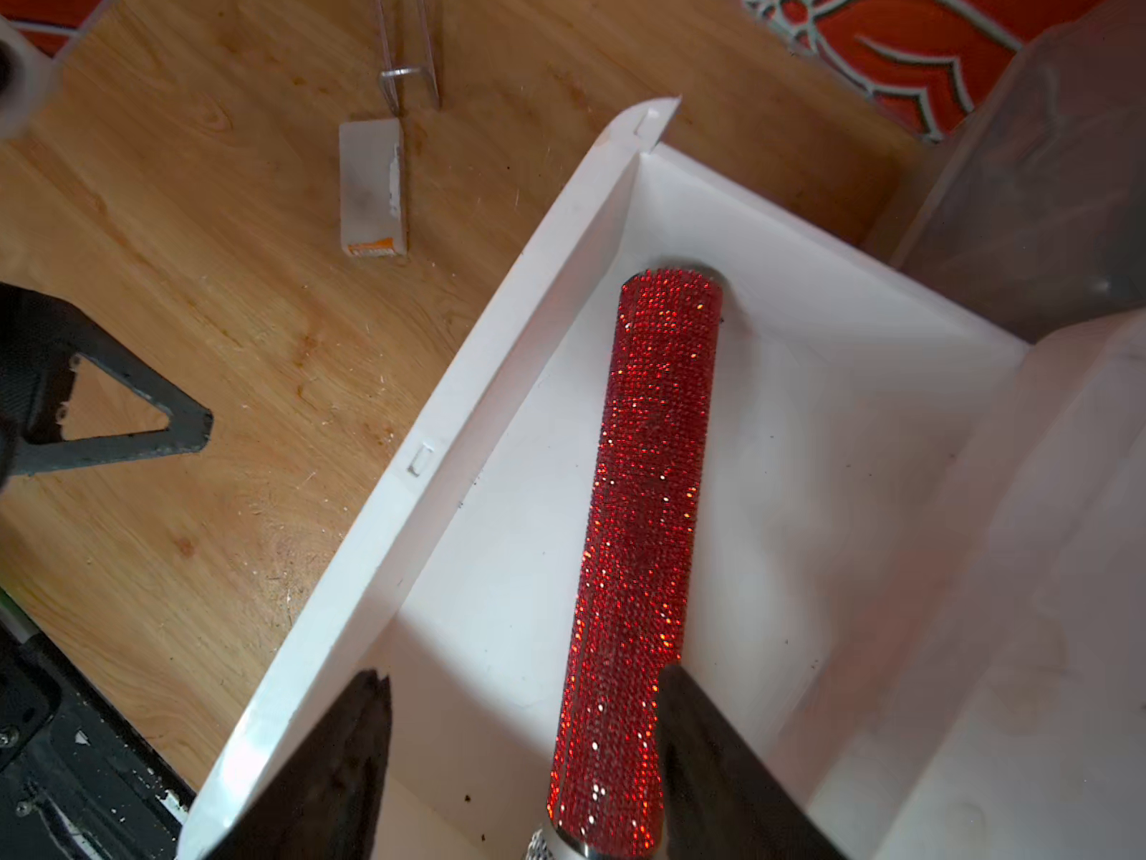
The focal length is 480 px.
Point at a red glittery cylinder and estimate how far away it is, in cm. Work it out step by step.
Pixel: (640, 532)
Edges: (583, 556), (690, 568)
Size in the image = √((690 - 583)² + (568 - 556)²) = 108 px
Physical size ≈ 3.6 cm
Depth = focal length · physical size / size in the image = 480 · 3.6 / 108 = 16.0 cm
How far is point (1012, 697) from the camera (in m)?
0.11
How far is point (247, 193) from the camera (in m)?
0.40
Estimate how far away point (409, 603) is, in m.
0.21
